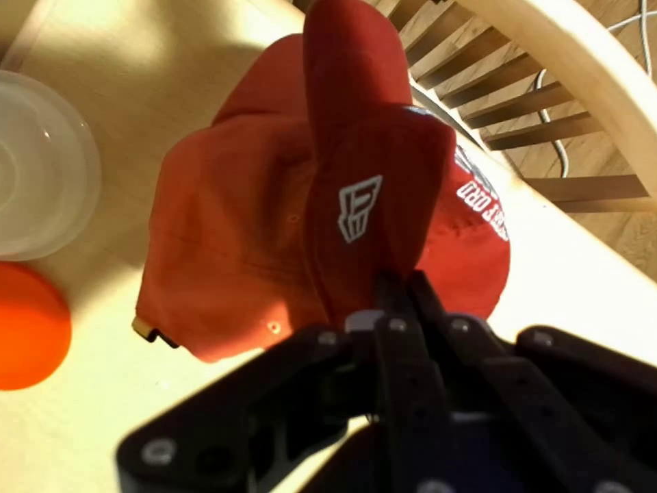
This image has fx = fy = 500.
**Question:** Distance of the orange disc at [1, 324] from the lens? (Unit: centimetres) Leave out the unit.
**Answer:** 56.5

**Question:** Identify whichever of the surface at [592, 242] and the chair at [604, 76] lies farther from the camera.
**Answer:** surface at [592, 242]

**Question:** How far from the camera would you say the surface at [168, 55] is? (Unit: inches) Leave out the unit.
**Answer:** 20.7

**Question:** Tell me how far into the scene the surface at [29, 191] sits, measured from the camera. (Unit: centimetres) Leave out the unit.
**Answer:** 50.3

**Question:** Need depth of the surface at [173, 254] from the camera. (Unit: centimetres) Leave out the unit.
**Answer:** 28.6

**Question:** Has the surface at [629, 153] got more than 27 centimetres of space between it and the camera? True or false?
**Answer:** True.

